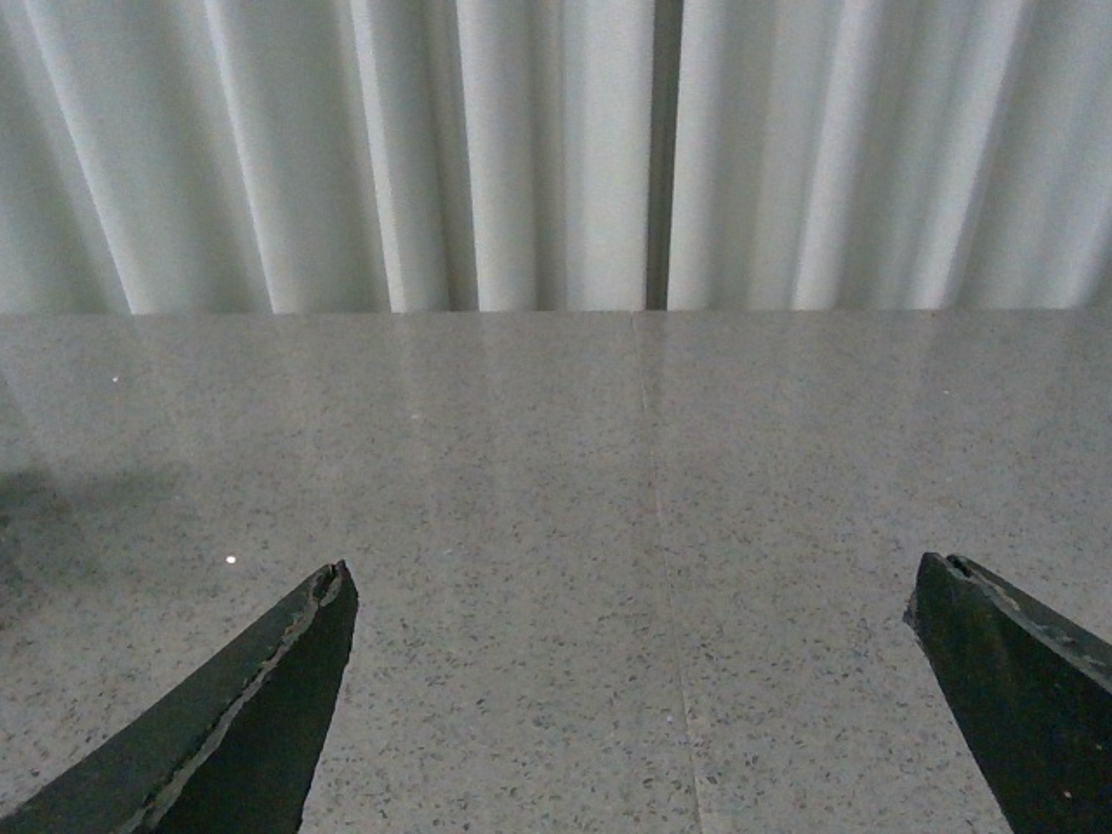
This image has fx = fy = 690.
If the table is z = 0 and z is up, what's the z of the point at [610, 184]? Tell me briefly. Relative to the table, the height of the point at [610, 184] is 4.4 inches.
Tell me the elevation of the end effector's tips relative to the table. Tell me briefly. To bring its tips level with the table, the hand must descend 6.5 inches.
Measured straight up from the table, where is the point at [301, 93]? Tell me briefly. Relative to the table, the height of the point at [301, 93] is 7.4 inches.
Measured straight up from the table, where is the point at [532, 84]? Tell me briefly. Measured up from the table, the point at [532, 84] is at 7.6 inches.
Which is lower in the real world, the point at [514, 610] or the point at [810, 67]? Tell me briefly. Of the point at [514, 610] and the point at [810, 67], the point at [514, 610] is lower.
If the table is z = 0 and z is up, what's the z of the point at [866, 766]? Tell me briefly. Relative to the table, the height of the point at [866, 766] is 0.0 inches.
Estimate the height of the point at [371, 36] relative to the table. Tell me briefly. Measured up from the table, the point at [371, 36] is at 9.1 inches.
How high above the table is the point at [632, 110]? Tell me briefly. Measured up from the table, the point at [632, 110] is at 6.9 inches.
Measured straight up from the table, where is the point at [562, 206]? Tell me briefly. Relative to the table, the height of the point at [562, 206] is 3.4 inches.
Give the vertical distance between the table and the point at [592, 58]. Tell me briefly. Measured up from the table, the point at [592, 58] is at 8.4 inches.
